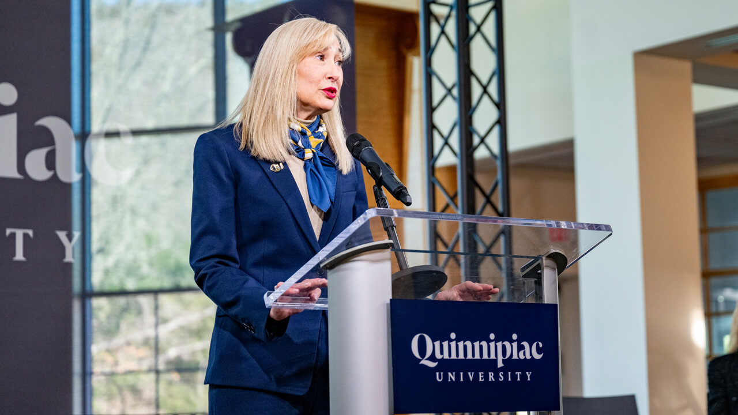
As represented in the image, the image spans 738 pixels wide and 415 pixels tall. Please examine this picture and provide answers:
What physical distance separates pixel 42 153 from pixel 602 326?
4426 mm

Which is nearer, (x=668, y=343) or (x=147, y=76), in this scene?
(x=147, y=76)

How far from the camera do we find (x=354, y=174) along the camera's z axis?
1.83 m

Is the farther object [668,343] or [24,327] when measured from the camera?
[668,343]

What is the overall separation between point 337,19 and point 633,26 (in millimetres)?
3223

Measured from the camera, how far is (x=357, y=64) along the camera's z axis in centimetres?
651

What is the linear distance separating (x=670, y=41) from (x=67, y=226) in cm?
433

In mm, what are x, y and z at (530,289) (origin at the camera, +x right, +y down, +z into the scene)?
(282, 143, 1436)

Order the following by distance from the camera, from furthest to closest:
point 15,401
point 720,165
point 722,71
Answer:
point 720,165 → point 722,71 → point 15,401

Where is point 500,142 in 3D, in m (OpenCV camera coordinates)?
(0.84, -0.41, 5.24)

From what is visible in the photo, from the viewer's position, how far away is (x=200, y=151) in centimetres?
165

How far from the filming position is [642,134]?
6027 mm

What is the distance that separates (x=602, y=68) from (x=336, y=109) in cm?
483

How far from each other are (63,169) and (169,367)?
928mm

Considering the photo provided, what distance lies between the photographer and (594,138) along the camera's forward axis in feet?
20.7

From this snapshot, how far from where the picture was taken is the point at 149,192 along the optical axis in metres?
3.44

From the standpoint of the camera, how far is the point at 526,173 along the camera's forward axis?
10.5m

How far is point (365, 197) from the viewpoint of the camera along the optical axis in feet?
6.07

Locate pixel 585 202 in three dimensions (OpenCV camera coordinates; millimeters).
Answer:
(1680, -38, 6371)

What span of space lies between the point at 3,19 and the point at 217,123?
0.99 metres

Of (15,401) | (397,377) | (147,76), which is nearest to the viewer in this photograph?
(397,377)

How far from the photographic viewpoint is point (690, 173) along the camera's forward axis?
20.6ft
